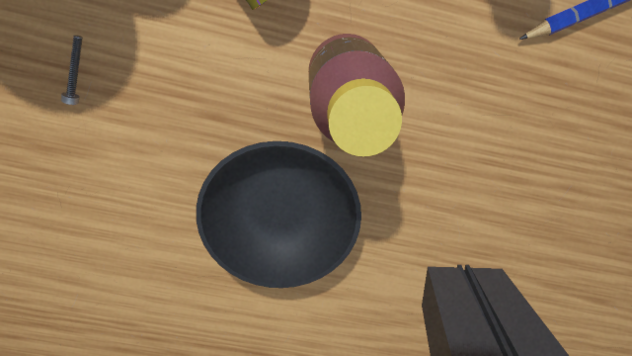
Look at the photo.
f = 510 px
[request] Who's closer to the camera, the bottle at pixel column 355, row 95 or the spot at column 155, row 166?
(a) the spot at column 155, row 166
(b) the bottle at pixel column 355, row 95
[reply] (b)
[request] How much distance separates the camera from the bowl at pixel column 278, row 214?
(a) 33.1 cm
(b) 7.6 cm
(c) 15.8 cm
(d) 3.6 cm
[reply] (a)
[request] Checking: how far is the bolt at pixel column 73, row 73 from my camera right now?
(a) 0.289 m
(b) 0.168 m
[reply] (a)
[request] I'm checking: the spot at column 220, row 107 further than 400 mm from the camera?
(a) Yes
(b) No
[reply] (b)
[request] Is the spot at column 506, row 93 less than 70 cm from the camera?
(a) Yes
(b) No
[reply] (a)
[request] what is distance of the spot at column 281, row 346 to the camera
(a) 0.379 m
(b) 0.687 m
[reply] (a)
